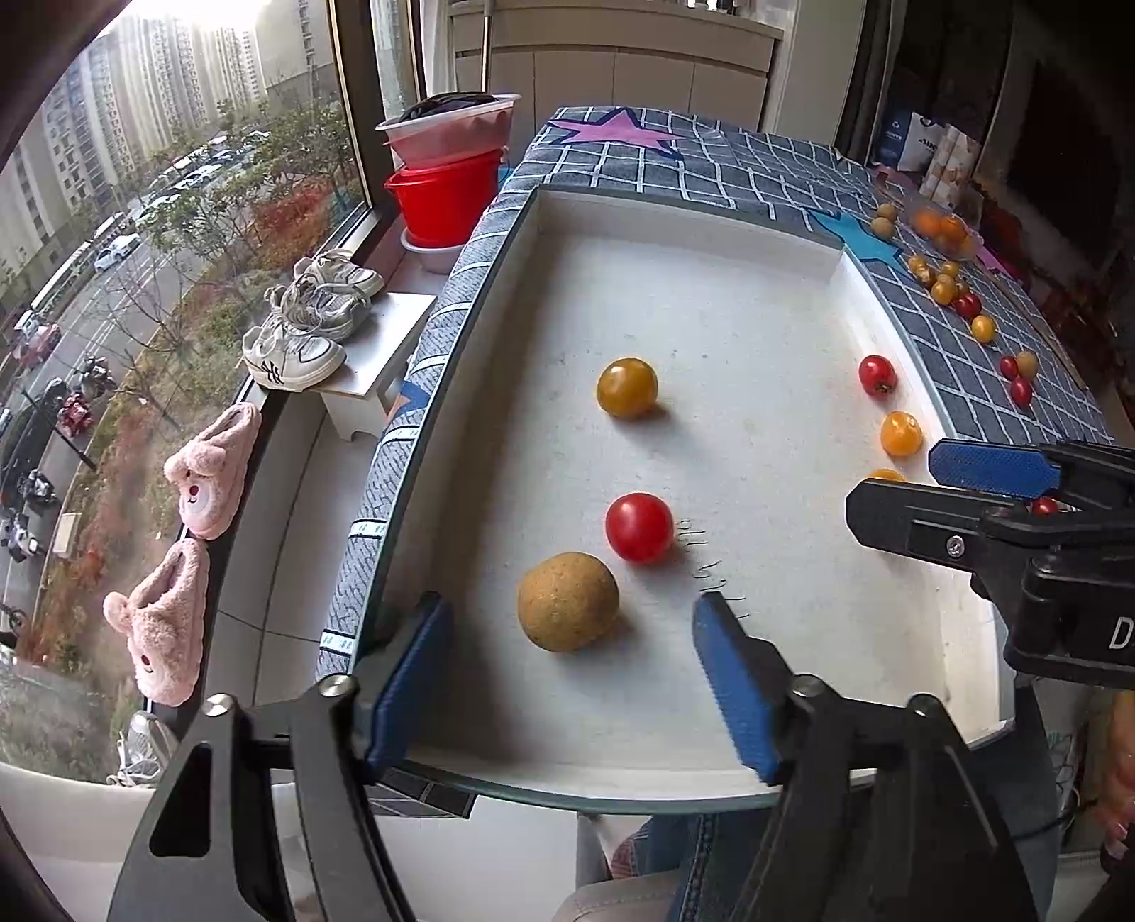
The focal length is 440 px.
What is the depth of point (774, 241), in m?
0.230
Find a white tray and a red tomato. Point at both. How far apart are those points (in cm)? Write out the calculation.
White tray: pixel (682, 213), depth ≈ 22.9 cm
Red tomato: pixel (639, 527), depth ≈ 12.4 cm
Difference across the image ≈ 18.7 cm
Depth difference = 22.9 - 12.4 = 10.5 cm
Distance = √(difference across the image² + depth difference²) = √(18.7² + 10.5²) = 21.4 cm
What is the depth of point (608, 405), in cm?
15.8
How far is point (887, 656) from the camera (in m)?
0.121
